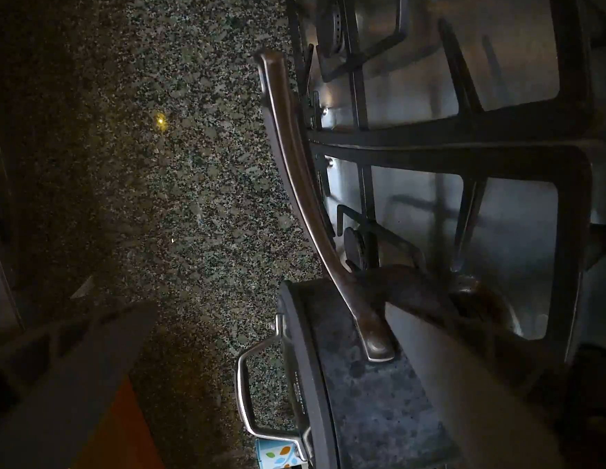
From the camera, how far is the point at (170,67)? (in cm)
53.2 cm.
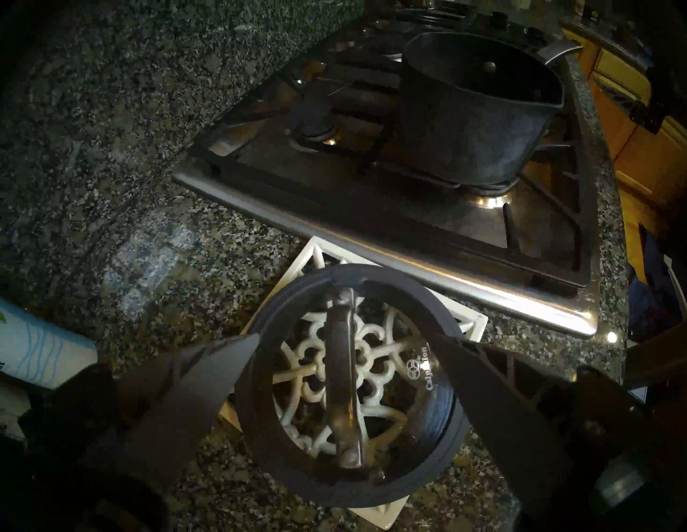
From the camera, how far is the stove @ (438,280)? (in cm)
23.7 cm.
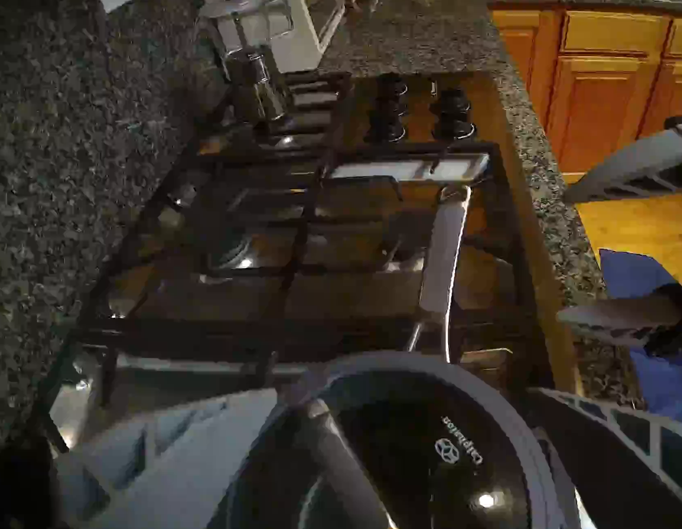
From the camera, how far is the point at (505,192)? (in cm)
43.4 cm.
